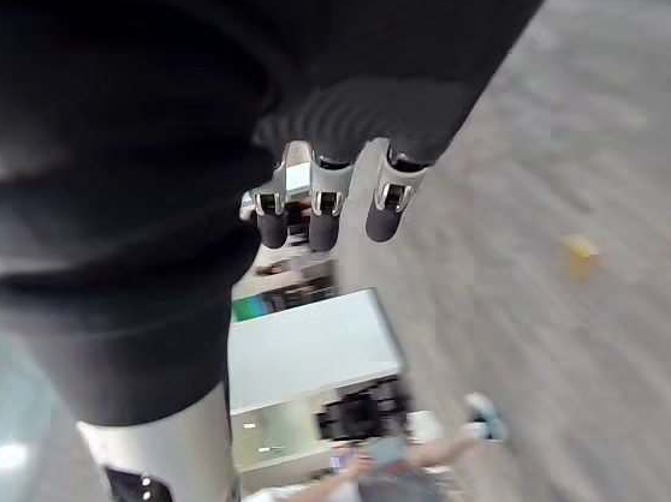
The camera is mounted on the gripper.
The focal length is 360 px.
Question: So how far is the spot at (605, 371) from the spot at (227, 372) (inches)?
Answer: Approximately 43.2in.

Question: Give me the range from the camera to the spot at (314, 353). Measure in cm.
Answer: The spot at (314, 353) sits about 221.3cm away.

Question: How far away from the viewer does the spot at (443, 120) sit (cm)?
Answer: It's roughly 8.5cm from the lens.

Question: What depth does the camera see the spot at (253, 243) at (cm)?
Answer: Depth: 6.7cm.

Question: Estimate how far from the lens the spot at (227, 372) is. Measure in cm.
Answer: I'd estimate 8.6cm.

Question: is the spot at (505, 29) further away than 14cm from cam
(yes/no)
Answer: no

